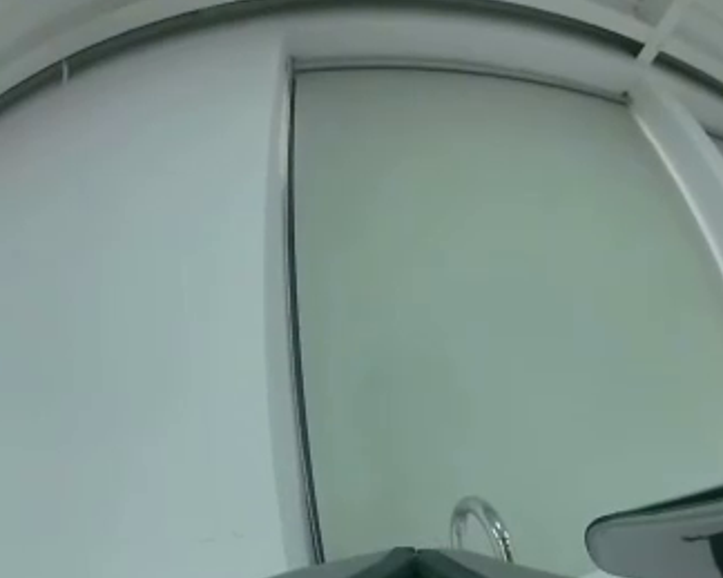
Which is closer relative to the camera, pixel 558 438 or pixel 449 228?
pixel 558 438

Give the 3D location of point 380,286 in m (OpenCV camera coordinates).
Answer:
(0.044, -0.006, 0.808)

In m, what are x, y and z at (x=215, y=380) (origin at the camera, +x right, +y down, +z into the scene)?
(-0.247, 0.141, 0.535)

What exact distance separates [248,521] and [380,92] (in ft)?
4.602

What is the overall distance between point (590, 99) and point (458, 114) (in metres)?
0.824

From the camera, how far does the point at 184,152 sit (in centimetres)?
84.1

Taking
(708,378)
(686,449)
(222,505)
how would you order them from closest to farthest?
1. (222,505)
2. (686,449)
3. (708,378)

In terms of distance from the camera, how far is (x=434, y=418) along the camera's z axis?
63.7cm

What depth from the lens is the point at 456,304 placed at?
2.564 feet

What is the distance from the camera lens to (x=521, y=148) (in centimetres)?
112.8

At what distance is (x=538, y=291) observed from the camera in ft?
2.649

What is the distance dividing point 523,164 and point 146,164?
1.106m

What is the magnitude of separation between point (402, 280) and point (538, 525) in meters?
0.637

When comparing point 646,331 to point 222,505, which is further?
point 646,331

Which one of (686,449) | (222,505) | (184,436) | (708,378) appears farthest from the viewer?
(708,378)

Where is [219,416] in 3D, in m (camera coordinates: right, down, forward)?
(-0.234, 0.193, 0.504)

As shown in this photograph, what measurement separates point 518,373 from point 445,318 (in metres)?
0.214

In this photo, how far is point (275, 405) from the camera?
21.52 inches

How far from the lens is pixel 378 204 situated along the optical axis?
952 millimetres

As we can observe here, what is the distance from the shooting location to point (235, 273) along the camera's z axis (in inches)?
25.14

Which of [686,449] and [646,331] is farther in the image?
[646,331]

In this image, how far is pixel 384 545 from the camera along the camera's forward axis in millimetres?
501

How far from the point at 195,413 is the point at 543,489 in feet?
2.270
